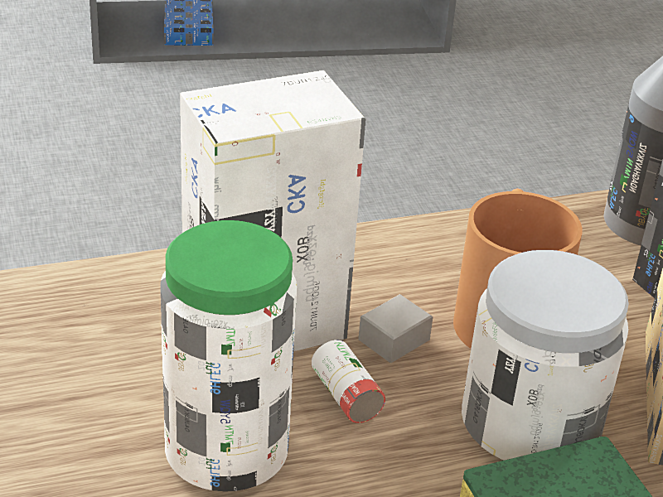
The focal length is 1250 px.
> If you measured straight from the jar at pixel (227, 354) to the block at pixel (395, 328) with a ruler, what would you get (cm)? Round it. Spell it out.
eighteen centimetres
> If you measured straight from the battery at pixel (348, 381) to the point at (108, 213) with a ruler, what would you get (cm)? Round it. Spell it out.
one hundred twenty-nine centimetres
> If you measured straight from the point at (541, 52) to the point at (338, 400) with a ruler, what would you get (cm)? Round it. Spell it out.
one hundred eighty-eight centimetres
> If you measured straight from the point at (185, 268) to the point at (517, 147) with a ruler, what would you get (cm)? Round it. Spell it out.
one hundred sixty-four centimetres
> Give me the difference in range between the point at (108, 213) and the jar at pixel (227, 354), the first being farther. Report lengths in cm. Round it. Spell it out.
one hundred thirty-four centimetres
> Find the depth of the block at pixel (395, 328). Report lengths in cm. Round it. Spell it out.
eighty centimetres
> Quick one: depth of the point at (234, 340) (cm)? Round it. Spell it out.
sixty-four centimetres
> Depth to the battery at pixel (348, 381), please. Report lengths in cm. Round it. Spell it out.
seventy-five centimetres
